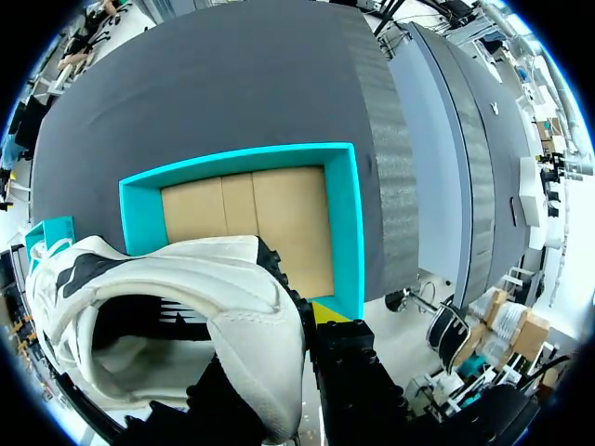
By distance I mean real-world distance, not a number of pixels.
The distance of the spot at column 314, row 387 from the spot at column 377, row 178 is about 192.3 centimetres.
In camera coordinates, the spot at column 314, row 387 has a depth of 141.0 centimetres.
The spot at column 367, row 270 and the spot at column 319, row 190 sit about 22.2 centimetres from each other.
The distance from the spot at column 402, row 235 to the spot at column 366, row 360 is 45.0 centimetres.
